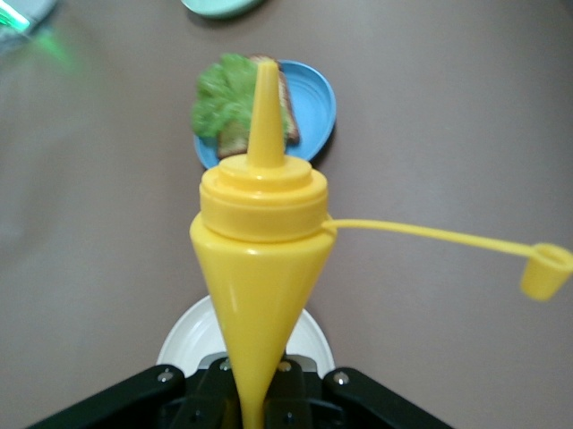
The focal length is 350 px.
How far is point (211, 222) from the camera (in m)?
0.09
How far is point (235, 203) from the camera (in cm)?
8.8
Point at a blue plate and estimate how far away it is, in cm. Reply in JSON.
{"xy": [313, 100], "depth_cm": 46.0}
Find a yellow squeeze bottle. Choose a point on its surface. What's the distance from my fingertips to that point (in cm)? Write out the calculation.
Where the fingertips would meet: pixel (266, 341), depth ≈ 16.4 cm
Yellow squeeze bottle: pixel (263, 243), depth ≈ 9.2 cm
Ahead = object depth - fingertip depth = 9.2 - 16.4 = -7.2 cm
Right of the fingertips ≈ 0.4 cm
Down from the fingertips ≈ -5.2 cm
Distance = √(ahead² + right² + down²) = √((-7.2)² + 0.4² + (-5.2)²) = 8.9 cm
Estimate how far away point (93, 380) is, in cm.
41.5
